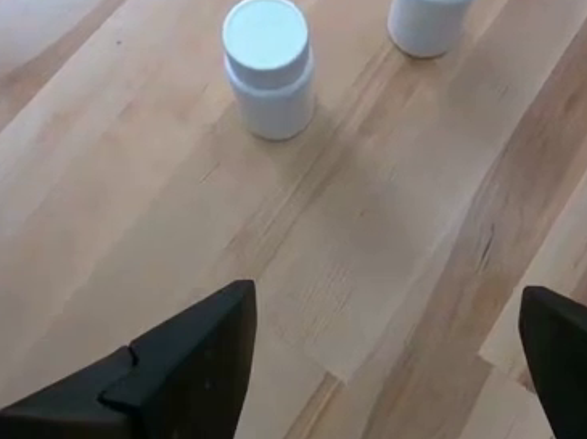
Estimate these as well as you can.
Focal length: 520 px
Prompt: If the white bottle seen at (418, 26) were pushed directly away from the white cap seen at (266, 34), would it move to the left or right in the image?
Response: Right

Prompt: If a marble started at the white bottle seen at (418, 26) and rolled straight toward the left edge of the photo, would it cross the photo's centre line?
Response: Yes

